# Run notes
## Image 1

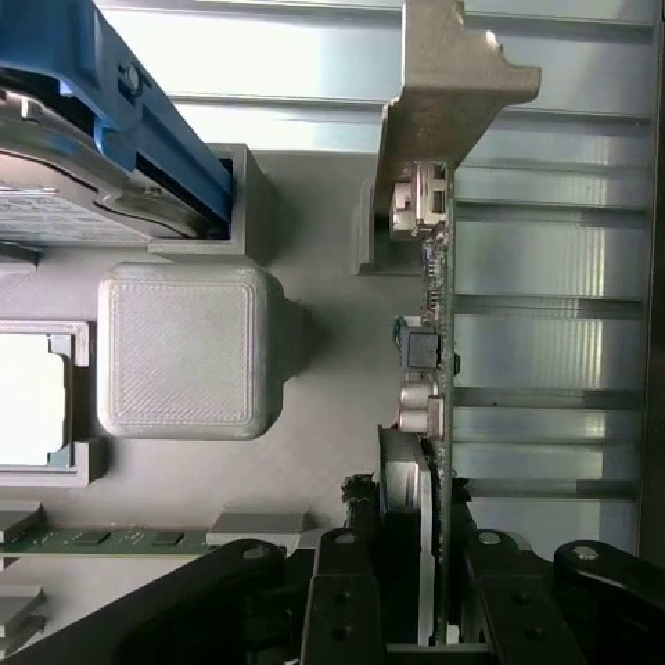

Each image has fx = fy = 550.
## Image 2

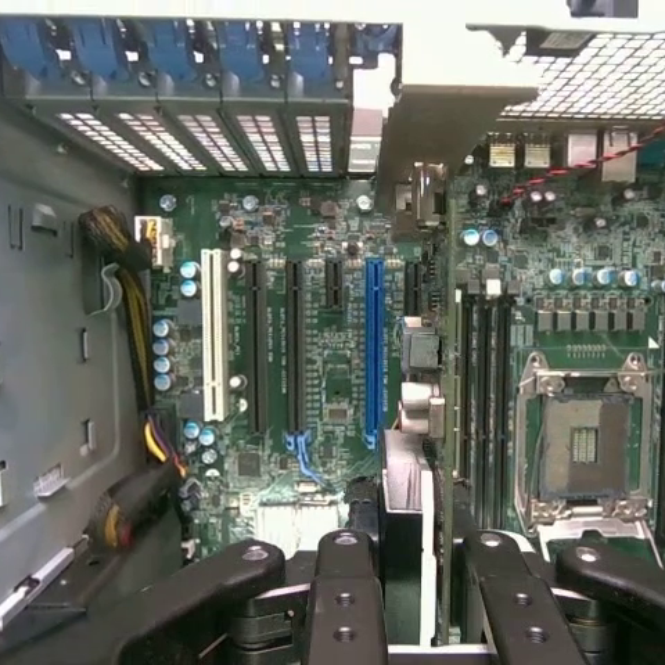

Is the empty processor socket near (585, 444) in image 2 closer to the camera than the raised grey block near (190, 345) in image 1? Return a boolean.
false
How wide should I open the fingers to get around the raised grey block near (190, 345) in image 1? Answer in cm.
3.0 cm
